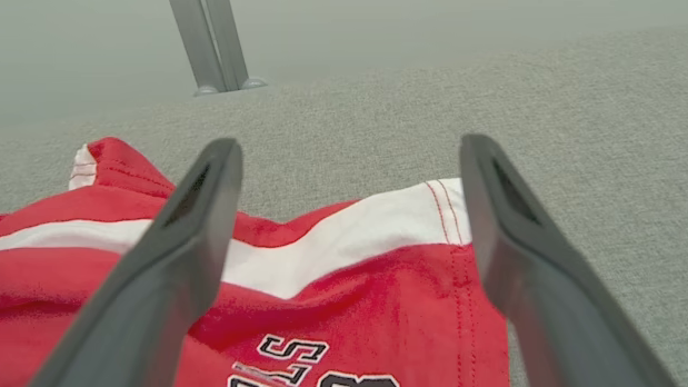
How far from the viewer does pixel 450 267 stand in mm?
235

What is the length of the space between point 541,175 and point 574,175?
1.6 cm

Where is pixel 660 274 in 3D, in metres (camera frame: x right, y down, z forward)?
(0.135, 0.034, 0.245)

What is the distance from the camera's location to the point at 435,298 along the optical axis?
23.3cm

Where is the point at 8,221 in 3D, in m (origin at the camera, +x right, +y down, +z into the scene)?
(-0.169, 0.014, 0.275)

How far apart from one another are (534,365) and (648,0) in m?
0.777

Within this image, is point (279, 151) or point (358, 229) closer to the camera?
point (358, 229)

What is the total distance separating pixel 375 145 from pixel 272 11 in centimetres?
42.1

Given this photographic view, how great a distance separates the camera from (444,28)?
0.714 meters

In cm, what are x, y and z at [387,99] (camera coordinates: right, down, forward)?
(3.1, -6.8, 39.4)

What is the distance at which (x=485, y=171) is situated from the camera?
0.097 metres

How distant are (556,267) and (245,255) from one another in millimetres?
200

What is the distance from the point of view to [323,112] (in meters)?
0.388

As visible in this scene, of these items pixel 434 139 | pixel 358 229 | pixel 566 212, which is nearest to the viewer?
pixel 358 229

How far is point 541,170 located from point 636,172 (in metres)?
0.047

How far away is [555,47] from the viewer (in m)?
0.434

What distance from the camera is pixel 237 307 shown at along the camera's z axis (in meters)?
0.225

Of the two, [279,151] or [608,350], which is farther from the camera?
[279,151]

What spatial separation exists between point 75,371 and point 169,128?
0.357m

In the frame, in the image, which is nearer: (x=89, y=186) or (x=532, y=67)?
(x=89, y=186)

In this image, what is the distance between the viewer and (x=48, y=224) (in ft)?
0.837

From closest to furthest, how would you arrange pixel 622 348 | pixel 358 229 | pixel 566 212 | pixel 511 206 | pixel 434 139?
pixel 622 348 → pixel 511 206 → pixel 358 229 → pixel 566 212 → pixel 434 139

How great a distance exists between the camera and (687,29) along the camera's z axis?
0.449 m
